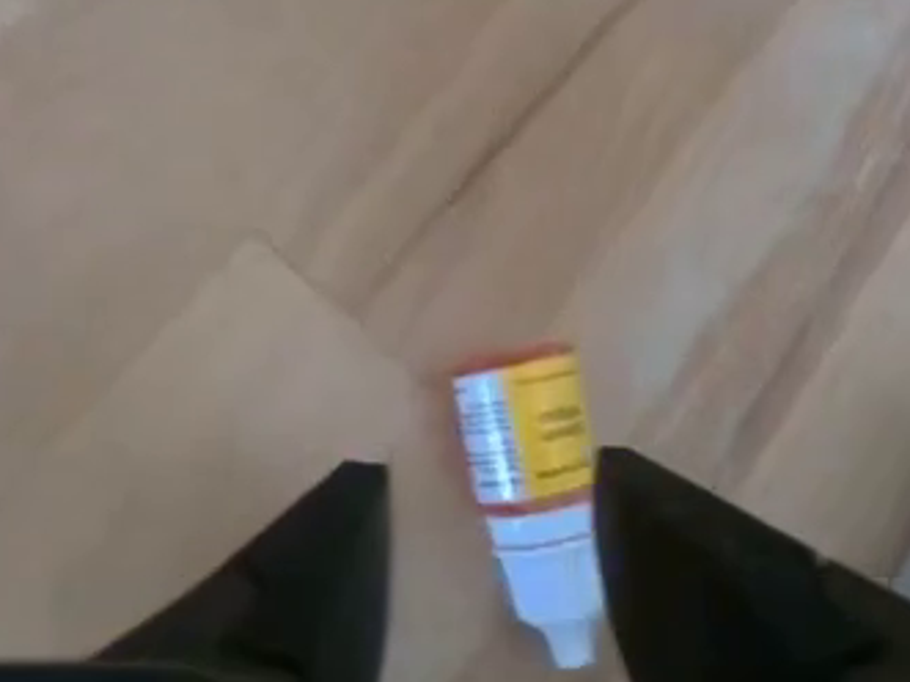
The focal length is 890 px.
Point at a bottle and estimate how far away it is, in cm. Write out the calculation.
Position in the image: (518, 391)
Edges: (511, 356), (569, 667)
Size in pixels = sqrt((569 - 511)^2 + (667 - 356)^2) = 316 px
Actual size: about 4.9 cm
Distance from the camera = focal length * actual size / size in pixels = 890 * 4.9 / 316 = 13.8 cm
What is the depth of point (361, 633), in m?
0.079
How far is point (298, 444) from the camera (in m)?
0.137
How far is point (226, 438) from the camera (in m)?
0.134
